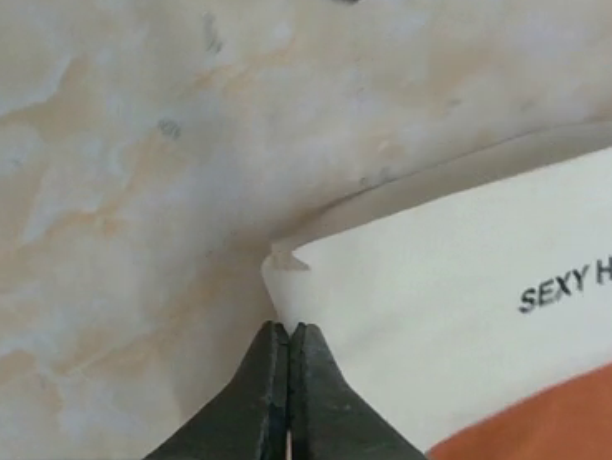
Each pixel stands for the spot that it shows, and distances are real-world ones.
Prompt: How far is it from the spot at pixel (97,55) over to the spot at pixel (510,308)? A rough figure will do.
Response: Looks like 5 inches.

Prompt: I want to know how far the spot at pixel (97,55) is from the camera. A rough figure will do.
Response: I'd say 7 inches.

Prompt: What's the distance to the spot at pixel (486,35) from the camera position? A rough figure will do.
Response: It's about 8 inches away.

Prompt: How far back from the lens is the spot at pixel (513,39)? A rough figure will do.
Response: The camera is 8 inches from the spot at pixel (513,39).

